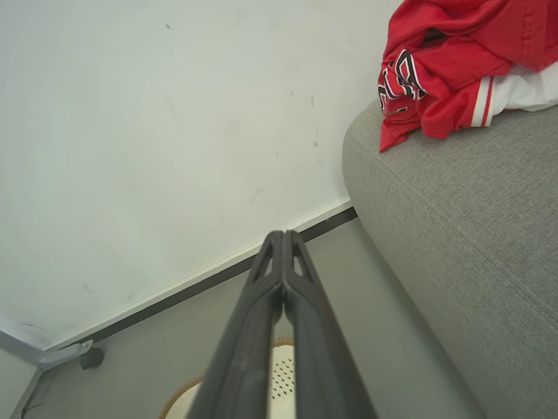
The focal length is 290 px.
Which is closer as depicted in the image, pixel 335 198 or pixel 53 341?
pixel 335 198

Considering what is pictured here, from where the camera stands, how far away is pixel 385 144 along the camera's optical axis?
1.204ft

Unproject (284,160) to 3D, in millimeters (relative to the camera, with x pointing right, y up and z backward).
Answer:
(15, 115, -672)

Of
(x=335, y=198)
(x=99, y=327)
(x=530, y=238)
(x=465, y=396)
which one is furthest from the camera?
(x=99, y=327)

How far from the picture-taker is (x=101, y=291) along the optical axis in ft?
2.686

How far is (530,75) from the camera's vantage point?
0.805 feet

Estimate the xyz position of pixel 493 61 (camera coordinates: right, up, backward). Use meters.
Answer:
(0.194, 0.134, -0.246)

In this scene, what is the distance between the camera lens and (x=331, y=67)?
0.583 meters

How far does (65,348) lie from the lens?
0.833m

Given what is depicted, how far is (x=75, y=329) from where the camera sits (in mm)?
883

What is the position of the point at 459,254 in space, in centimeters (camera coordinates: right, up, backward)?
(16.2, -4.0, -23.8)

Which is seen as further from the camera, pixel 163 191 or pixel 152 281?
pixel 152 281

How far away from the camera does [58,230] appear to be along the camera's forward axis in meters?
0.709

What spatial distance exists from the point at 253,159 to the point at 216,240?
0.250 meters

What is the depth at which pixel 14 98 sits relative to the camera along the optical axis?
0.561 metres

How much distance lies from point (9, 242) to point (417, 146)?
94.4 centimetres

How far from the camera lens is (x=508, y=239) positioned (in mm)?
203

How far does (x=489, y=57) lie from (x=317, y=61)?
15.04 inches

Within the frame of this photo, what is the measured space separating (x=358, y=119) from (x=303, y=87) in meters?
0.173

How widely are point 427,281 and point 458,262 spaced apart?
5.9 cm

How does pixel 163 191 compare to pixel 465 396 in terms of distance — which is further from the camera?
pixel 163 191

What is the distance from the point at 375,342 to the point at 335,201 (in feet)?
1.188

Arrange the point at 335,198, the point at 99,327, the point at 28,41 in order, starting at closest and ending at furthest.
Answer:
the point at 28,41
the point at 335,198
the point at 99,327
